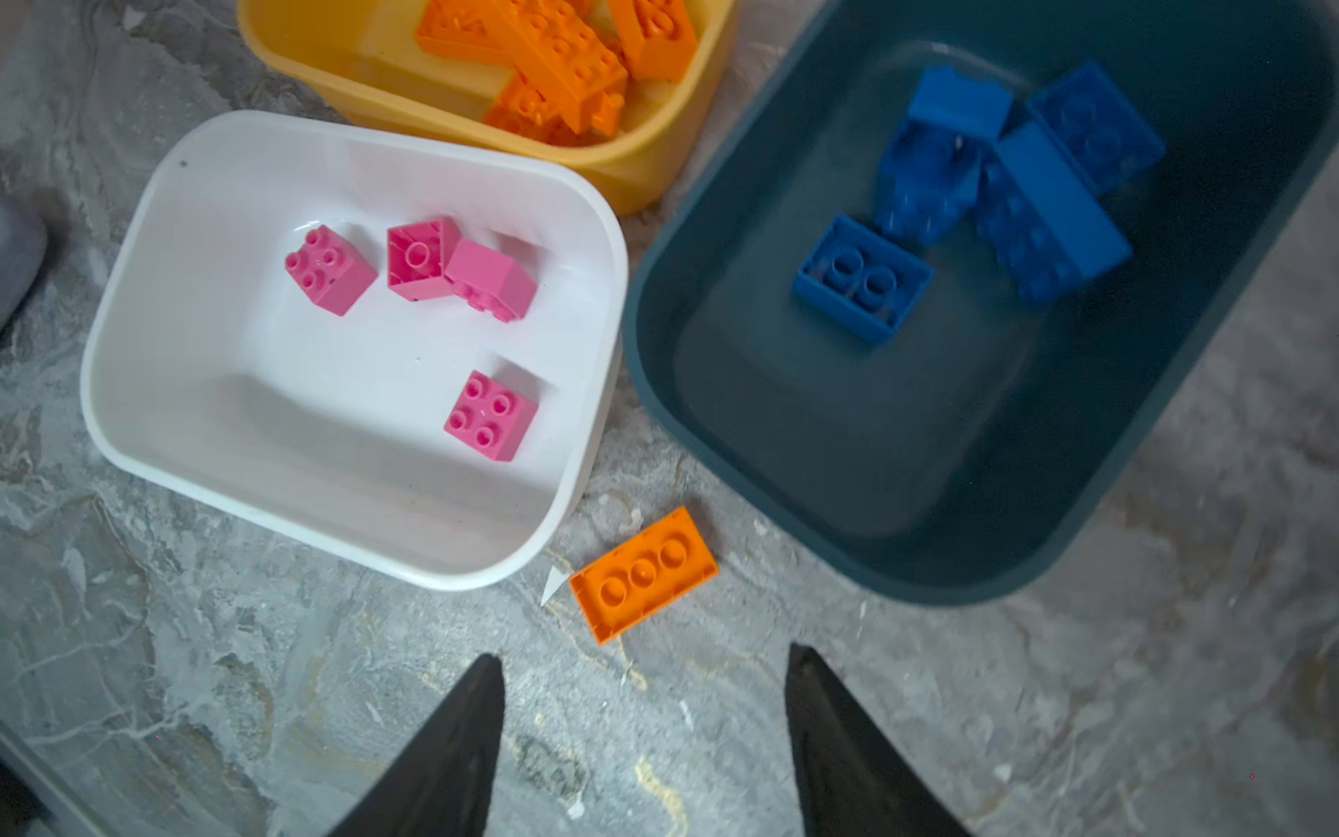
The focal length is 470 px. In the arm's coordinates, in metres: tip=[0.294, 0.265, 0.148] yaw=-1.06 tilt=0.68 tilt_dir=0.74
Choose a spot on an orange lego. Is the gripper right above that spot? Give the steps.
Orange lego: at (662, 562)
Where the gripper would land: (680, 582)
Gap right in the picture ≈ -0.009 m
Gap up in the picture ≈ 0.008 m
Picture right, in the arm's axes = (cos(yaw), sin(yaw)) = (cos(-1.06), sin(-1.06)) = (0.489, -0.872)
Picture up, in the arm's axes = (-sin(yaw), cos(yaw)) = (0.872, 0.489)
Move = gap right × picture right + gap up × picture up = -0.009 × (0.489, -0.872) + 0.008 × (0.872, 0.489) = (0.003, 0.012) m
Goal = tip + move = (0.294, 0.265) + (0.003, 0.012) = (0.297, 0.277) m
Length of the move = √(0.003² + 0.012²) = 0.012 m
Lined up (within 0.02 m)? 0.012 < 0.02, so yes
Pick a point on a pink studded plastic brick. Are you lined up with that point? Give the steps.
Pink studded plastic brick: at (490, 416)
Where the gripper would land: (680, 582)
Gap right in the picture ≈ -0.090 m
Gap up in the picture ≈ 0.073 m
Picture right, in the arm's axes = (cos(yaw), sin(yaw)) = (cos(-1.06), sin(-1.06)) = (0.489, -0.872)
Picture up, in the arm's axes = (-sin(yaw), cos(yaw)) = (0.872, 0.489)
Move = gap right × picture right + gap up × picture up = -0.090 × (0.489, -0.872) + 0.073 × (0.872, 0.489) = (0.020, 0.114) m
Goal = tip + move = (0.294, 0.265) + (0.020, 0.114) = (0.314, 0.379) m
Length of the move = √(0.020² + 0.114²) = 0.116 m
Lined up (within 0.02 m)? 0.116 ≥ 0.02, so no
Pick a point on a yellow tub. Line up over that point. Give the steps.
Yellow tub: at (341, 44)
Where the gripper would land: (680, 582)
Gap right in the picture ≈ -0.197 m
Gap up in the picture ≈ 0.290 m
Picture right, in the arm's axes = (cos(yaw), sin(yaw)) = (cos(-1.06), sin(-1.06)) = (0.489, -0.872)
Picture up, in the arm's axes = (-sin(yaw), cos(yaw)) = (0.872, 0.489)
Move = gap right × picture right + gap up × picture up = -0.197 × (0.489, -0.872) + 0.290 × (0.872, 0.489) = (0.157, 0.314) m
Goal = tip + move = (0.294, 0.265) + (0.157, 0.314) = (0.451, 0.579) m
Length of the move = √(0.157² + 0.314²) = 0.351 m
Lined up before the move (within 0.02 m)? 0.351 ≥ 0.02, so no
